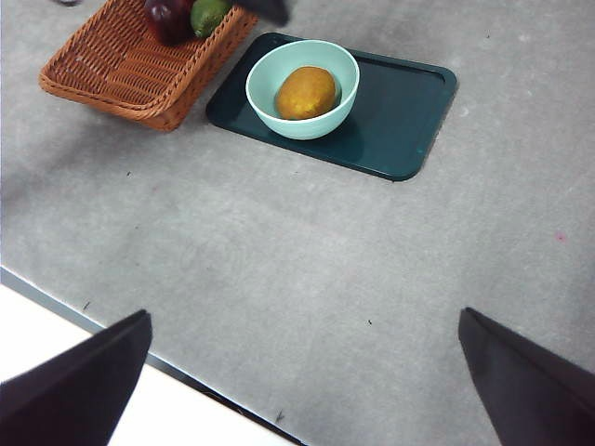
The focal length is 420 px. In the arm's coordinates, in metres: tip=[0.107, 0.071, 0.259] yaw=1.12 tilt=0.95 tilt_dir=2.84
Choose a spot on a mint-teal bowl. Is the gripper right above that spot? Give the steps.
Mint-teal bowl: pixel (307, 128)
Spot straight below the gripper: (365, 424)
Offset right in the image ≈ -0.036 m
Offset up in the image ≈ 0.263 m
Image right, in the arm's axes = (cos(yaw), sin(yaw)) = (cos(1.12), sin(1.12)) = (0.436, 0.900)
Image up, in the arm's axes = (-sin(yaw), cos(yaw)) = (-0.900, 0.436)
Move = offset right × image right + offset up × image up = -0.036 × (0.436, 0.900) + 0.263 × (-0.900, 0.436) = (-0.252, 0.082) m
New position = tip + move = (0.107, 0.071) + (-0.252, 0.082) = (-0.145, 0.153) m
Length of the move = √((-0.252)² + 0.082²) = 0.265 m
Lined up (within 0.02 m)? 0.265 ≥ 0.02, so no
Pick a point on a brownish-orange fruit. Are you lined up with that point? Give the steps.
Brownish-orange fruit: pixel (306, 91)
Spot straight below the gripper: (365, 424)
Offset right in the image ≈ -0.038 m
Offset up in the image ≈ 0.312 m
Image right, in the arm's axes = (cos(yaw), sin(yaw)) = (cos(1.12), sin(1.12)) = (0.436, 0.900)
Image up, in the arm's axes = (-sin(yaw), cos(yaw)) = (-0.900, 0.436)
Move = offset right × image right + offset up × image up = -0.038 × (0.436, 0.900) + 0.312 × (-0.900, 0.436) = (-0.297, 0.102) m
New position = tip + move = (0.107, 0.071) + (-0.297, 0.102) = (-0.190, 0.173) m
Length of the move = √((-0.297)² + 0.102²) = 0.314 m
Lined up (within 0.02 m)? 0.314 ≥ 0.02, so no
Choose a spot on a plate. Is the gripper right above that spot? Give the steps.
Plate: pixel (400, 111)
Spot straight below the gripper: (365, 424)
Offset right in the image ≈ 0.060 m
Offset up in the image ≈ 0.316 m
Image right, in the arm's axes = (cos(yaw), sin(yaw)) = (cos(1.12), sin(1.12)) = (0.436, 0.900)
Image up, in the arm's axes = (-sin(yaw), cos(yaw)) = (-0.900, 0.436)
Move = offset right × image right + offset up × image up = 0.060 × (0.436, 0.900) + 0.316 × (-0.900, 0.436) = (-0.258, 0.192) m
New position = tip + move = (0.107, 0.071) + (-0.258, 0.192) = (-0.151, 0.263) m
Length of the move = √((-0.258)² + 0.192²) = 0.322 m
Lined up (within 0.02 m)? 0.322 ≥ 0.02, so no
